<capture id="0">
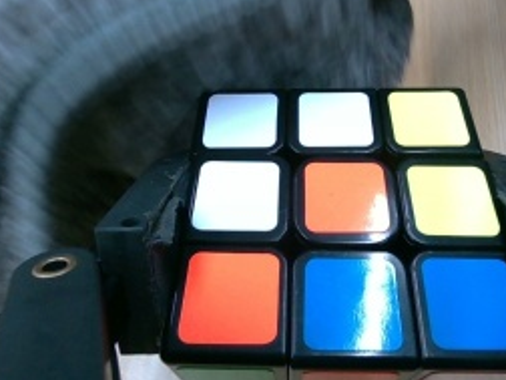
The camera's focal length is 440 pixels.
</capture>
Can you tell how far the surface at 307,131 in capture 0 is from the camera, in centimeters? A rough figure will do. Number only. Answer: 9
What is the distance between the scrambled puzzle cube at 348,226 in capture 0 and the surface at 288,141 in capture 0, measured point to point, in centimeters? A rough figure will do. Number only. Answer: 2
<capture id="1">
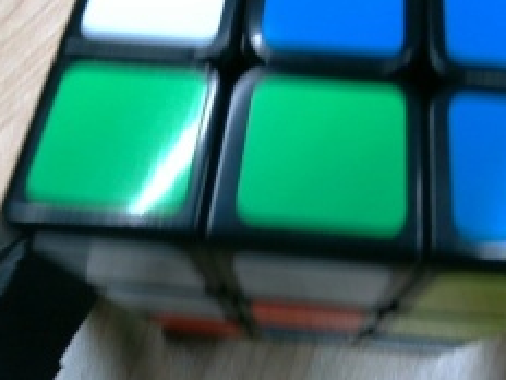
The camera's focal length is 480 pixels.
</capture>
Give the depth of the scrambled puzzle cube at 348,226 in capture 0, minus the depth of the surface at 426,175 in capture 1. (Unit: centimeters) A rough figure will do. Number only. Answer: 3
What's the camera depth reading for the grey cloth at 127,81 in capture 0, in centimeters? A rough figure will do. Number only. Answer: 10
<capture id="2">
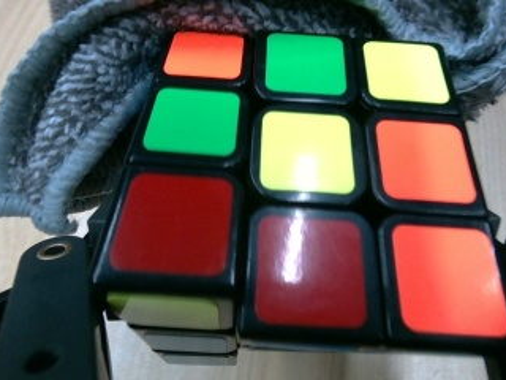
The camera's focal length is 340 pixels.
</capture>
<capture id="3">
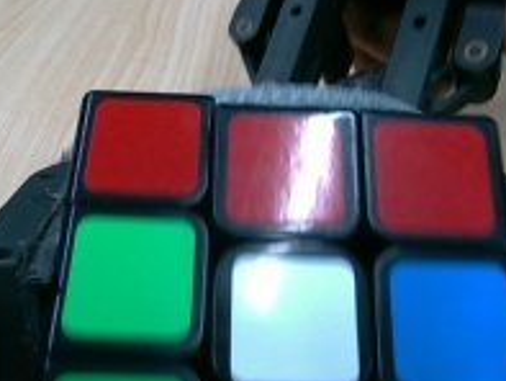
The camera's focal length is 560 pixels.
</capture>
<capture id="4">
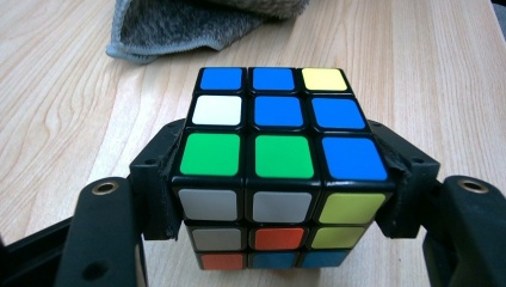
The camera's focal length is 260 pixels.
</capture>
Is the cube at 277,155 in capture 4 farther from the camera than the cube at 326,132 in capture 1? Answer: yes
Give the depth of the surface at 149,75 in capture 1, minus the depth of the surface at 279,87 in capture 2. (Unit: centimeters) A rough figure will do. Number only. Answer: -2
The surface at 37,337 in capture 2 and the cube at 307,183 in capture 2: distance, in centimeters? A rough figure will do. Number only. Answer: 5
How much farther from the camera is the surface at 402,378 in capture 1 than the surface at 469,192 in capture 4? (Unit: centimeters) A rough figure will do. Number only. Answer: 2
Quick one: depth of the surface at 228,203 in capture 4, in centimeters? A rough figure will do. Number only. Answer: 7
